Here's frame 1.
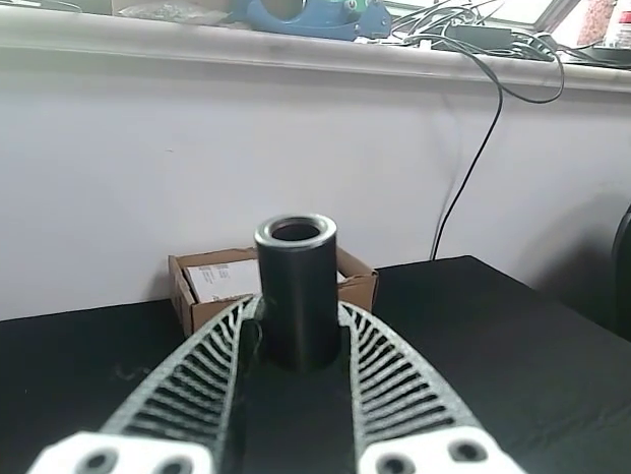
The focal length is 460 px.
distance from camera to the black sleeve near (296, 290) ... 11.2 cm.
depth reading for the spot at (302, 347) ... 11.8 cm.
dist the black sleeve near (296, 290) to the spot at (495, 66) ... 53.4 cm.
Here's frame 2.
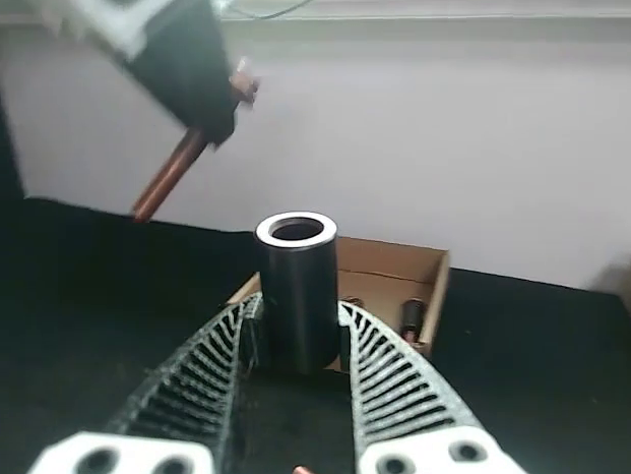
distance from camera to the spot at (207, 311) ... 44.2 cm.
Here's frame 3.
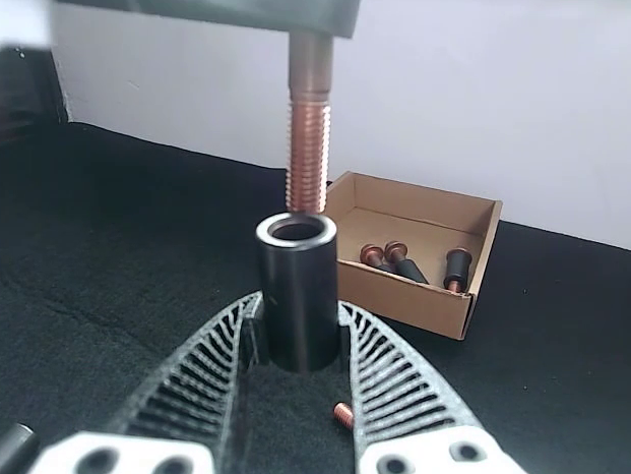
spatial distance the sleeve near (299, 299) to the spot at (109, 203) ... 47.2 cm.
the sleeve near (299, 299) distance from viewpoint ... 11.2 cm.
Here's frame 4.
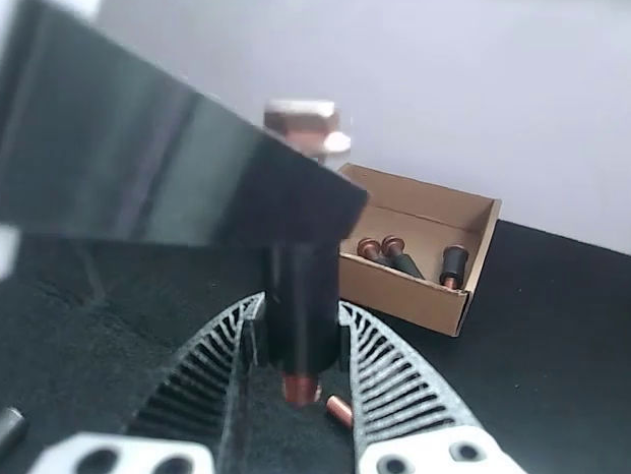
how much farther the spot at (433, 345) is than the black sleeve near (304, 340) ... 20.7 cm.
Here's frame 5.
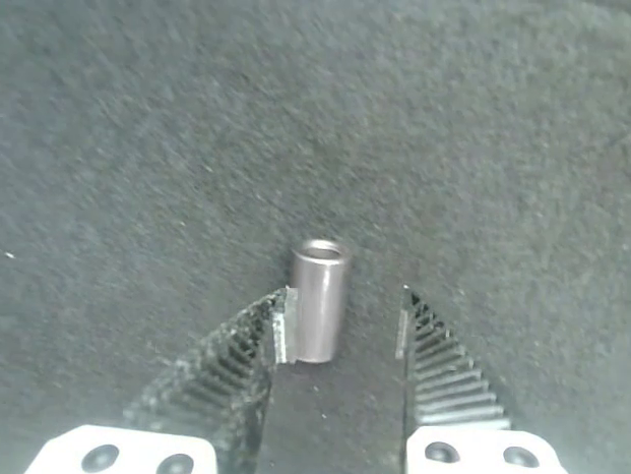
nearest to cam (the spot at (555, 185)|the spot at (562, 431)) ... The spot at (555, 185).
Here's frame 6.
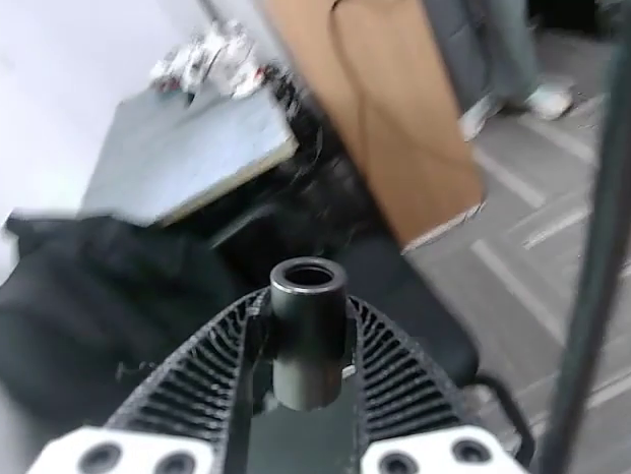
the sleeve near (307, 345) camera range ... 12.2 cm.
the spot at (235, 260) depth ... 79.9 cm.
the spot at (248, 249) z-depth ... 79.8 cm.
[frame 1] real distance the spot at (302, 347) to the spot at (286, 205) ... 40.1 cm.
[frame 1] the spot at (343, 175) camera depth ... 53.3 cm.
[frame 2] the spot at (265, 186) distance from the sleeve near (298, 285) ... 46.0 cm.
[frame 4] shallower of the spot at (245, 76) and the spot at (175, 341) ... The spot at (175, 341).
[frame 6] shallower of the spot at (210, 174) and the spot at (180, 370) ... The spot at (180, 370).
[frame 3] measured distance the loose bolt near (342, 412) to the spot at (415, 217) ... 25.5 cm.
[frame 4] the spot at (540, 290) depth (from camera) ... 38.6 cm.
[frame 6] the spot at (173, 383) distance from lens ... 9.5 cm.
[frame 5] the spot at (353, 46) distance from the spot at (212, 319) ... 11.3 cm.
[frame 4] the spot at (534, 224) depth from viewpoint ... 46.4 cm.
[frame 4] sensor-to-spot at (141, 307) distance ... 35.3 cm.
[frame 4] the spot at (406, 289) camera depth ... 31.9 cm.
